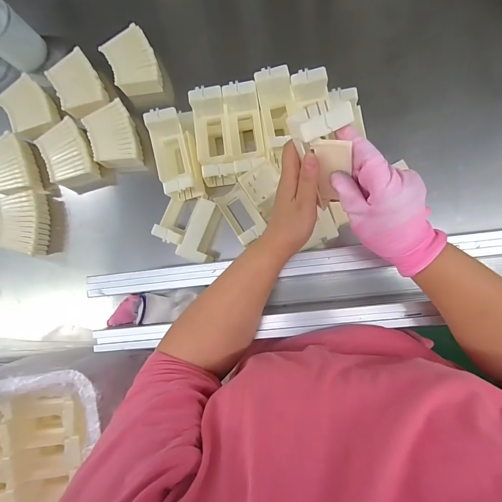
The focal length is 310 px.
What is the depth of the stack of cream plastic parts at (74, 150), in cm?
59.2
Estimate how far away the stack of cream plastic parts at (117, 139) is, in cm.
57.2
